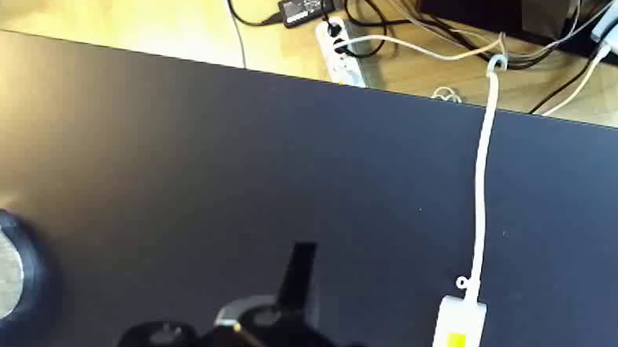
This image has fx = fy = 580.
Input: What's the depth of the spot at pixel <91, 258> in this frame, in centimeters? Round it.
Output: 84 centimeters.
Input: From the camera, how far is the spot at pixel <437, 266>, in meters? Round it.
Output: 0.66 meters.
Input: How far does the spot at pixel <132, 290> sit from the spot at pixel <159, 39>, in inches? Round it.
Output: 48 inches.
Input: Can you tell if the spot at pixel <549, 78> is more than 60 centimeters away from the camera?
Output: Yes.
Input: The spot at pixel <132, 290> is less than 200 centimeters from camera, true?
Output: Yes.
